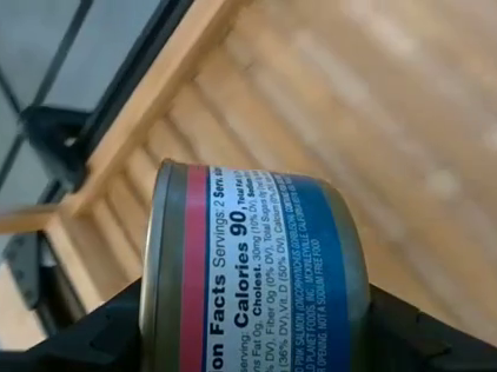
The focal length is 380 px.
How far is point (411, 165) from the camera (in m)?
0.158
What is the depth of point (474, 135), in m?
0.145
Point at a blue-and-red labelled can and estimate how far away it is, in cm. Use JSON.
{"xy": [254, 287], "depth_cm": 7.1}
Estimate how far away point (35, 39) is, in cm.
172.5
